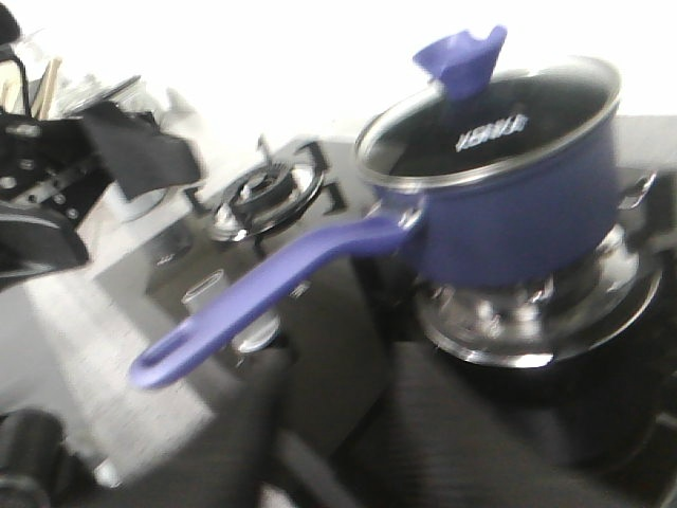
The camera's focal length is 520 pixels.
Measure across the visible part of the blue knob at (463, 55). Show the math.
Real size ~ 3.7 cm
Opposite edges: (455, 34), (478, 92)
Apparent size = sqrt((478 - 455)**2 + (92 - 34)**2) = 62 px
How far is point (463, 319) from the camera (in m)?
0.393
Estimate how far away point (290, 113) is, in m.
1.094
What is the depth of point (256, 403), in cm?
10.7
